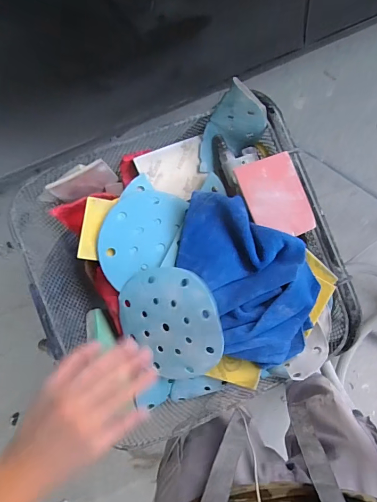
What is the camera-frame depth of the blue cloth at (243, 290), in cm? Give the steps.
Edge pixels: (196, 192), (287, 360)
True size across the line of sight ~ 23.2 cm
Size in the image = sqrt((287 - 196)**2 + (360 - 192)**2) = 191 px
Focal length ~ 380 px
Distance = focal length * true size / size in the image = 380 * 23.2 / 191 = 46.2 cm
